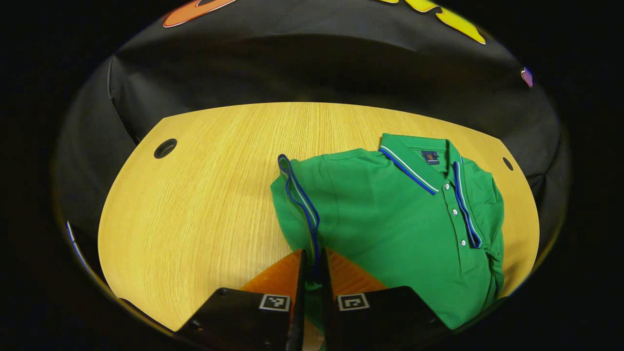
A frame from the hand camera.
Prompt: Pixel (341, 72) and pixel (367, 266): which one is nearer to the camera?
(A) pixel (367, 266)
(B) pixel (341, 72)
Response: A

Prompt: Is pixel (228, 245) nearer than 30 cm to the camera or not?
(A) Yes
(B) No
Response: A

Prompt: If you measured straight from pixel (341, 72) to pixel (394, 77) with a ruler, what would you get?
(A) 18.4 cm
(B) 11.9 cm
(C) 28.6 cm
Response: B

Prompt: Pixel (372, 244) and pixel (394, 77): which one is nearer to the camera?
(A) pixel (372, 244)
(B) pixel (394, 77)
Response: A

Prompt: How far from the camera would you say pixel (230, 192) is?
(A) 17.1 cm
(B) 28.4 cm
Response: A

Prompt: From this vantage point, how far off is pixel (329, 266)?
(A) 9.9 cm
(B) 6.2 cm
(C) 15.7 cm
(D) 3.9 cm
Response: A

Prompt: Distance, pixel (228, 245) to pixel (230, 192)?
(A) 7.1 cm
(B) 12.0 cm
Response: A

